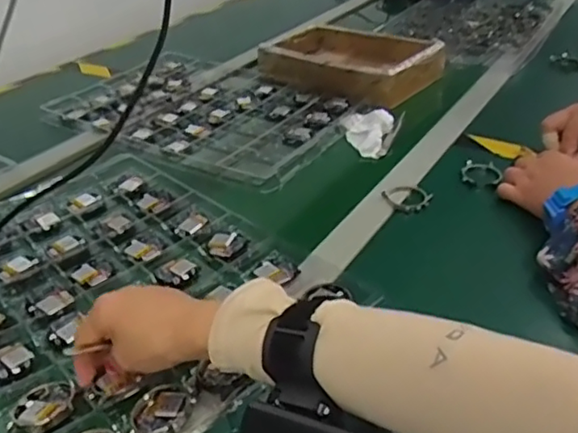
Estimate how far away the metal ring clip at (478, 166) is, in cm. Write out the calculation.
Edge pixels: (460, 170), (502, 175)
True size: about 5.2 cm
Size in the image = sqrt((502 - 460)^2 + (175 - 170)^2) = 42 px
Focal length: about 600 px
Depth = focal length * true size / size in the image = 600 * 5.2 / 42 = 74.3 cm
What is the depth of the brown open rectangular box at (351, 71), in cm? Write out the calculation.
Edge pixels: (257, 51), (442, 75)
True size: about 32.1 cm
Size in the image = sqrt((442 - 257)^2 + (75 - 51)^2) = 187 px
Depth = focal length * true size / size in the image = 600 * 32.1 / 187 = 103.0 cm
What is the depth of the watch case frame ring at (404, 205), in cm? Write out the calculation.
Edge pixels: (382, 197), (432, 194)
True size: about 5.7 cm
Size in the image = sqrt((432 - 382)^2 + (197 - 194)^2) = 50 px
Depth = focal length * true size / size in the image = 600 * 5.7 / 50 = 68.4 cm
